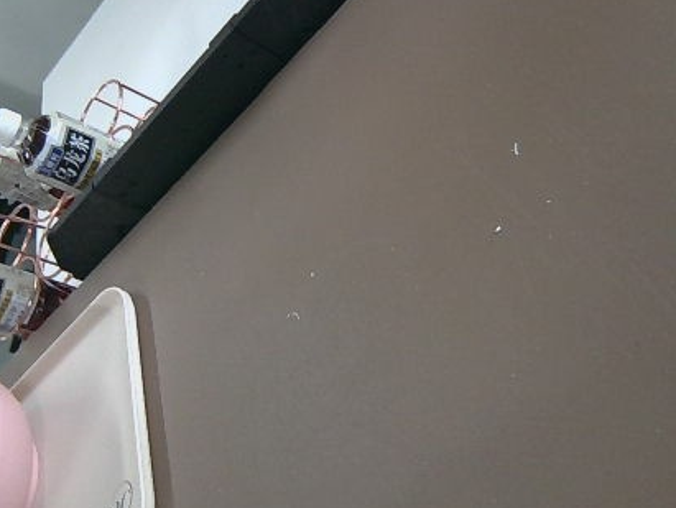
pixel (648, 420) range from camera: 290 millimeters
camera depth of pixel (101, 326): 617 millimeters
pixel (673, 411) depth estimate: 285 millimeters
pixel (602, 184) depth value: 333 millimeters
